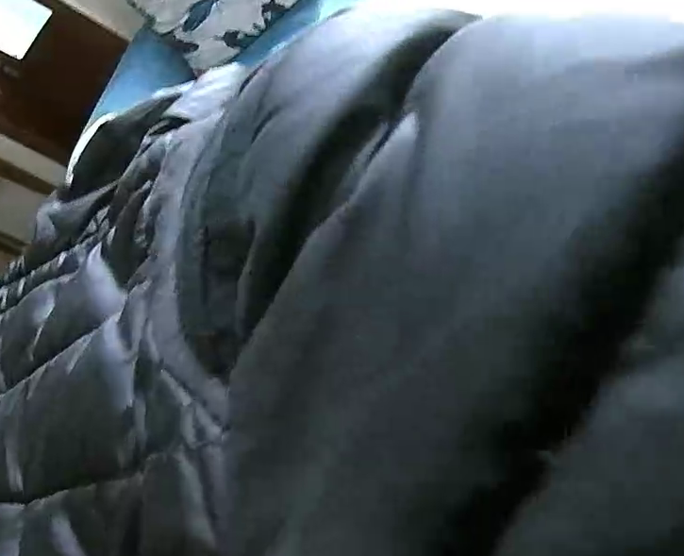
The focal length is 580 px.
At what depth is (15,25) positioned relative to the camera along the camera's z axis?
1840 millimetres

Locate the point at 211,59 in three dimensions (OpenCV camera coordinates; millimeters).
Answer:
(-355, -630, 1522)

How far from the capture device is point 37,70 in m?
1.99

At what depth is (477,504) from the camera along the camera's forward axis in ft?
0.19

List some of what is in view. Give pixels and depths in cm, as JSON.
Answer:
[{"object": "jacket", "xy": [542, 401], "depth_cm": 5.6}]

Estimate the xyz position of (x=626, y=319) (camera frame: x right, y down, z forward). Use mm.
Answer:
(29, 3, 55)

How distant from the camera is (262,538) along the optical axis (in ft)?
0.26

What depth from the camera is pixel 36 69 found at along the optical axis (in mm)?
1986

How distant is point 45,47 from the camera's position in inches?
75.34

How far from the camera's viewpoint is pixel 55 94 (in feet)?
6.82

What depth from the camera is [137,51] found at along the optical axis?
4.961 feet
